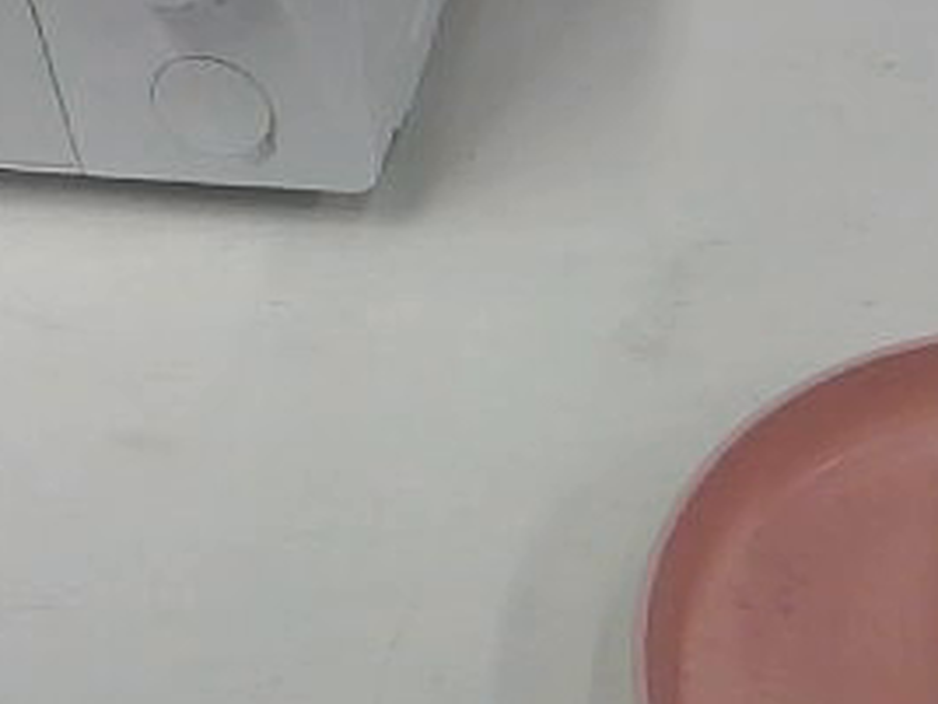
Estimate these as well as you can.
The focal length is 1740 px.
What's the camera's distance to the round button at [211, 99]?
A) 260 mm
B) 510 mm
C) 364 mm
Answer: B
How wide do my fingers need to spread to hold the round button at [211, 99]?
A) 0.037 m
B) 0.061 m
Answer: A
